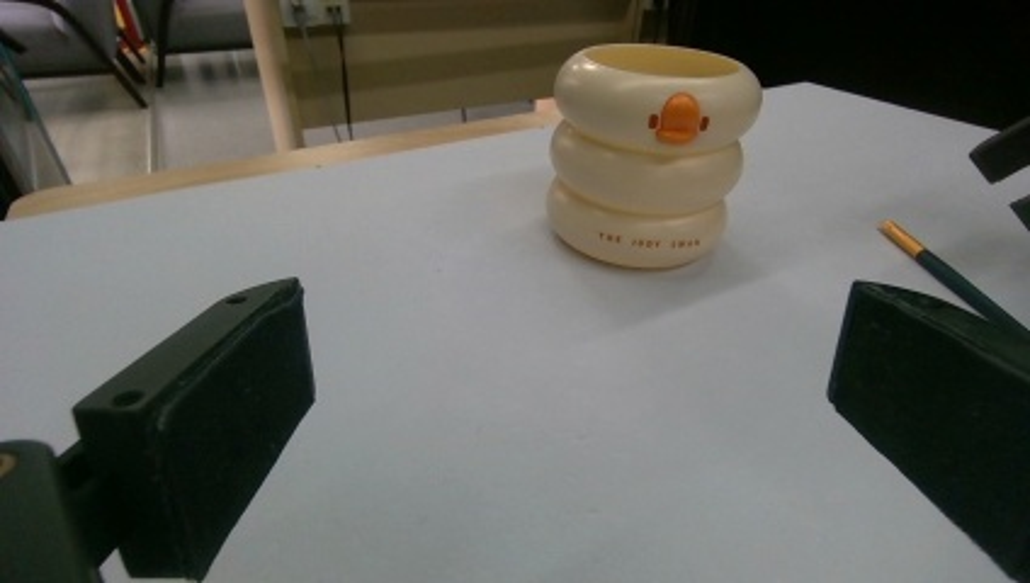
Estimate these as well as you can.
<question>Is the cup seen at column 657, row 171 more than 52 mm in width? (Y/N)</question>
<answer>Y</answer>
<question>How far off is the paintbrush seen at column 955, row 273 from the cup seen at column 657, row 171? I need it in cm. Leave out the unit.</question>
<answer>18.5</answer>
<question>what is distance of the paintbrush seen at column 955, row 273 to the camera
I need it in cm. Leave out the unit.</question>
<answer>28.8</answer>
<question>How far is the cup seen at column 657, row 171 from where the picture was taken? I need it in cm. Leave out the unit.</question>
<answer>25.1</answer>
